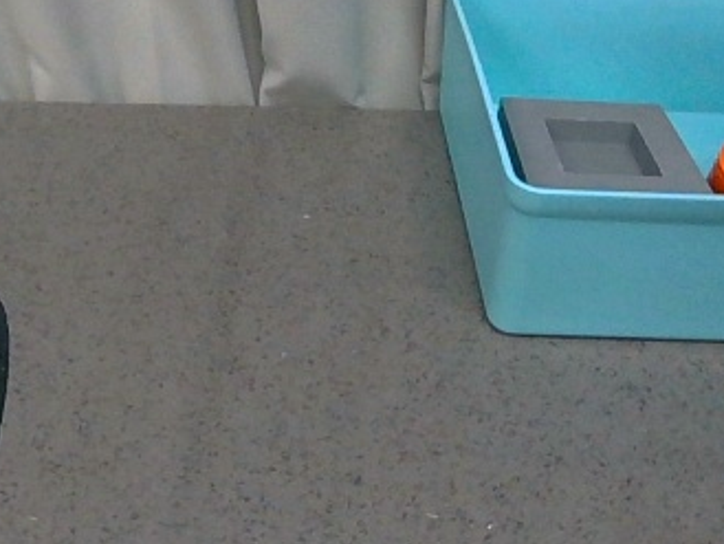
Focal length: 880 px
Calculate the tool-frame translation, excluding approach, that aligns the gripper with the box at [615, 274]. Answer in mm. right by 151 mm, down by 197 mm
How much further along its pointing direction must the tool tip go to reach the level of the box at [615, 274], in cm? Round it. 25 cm
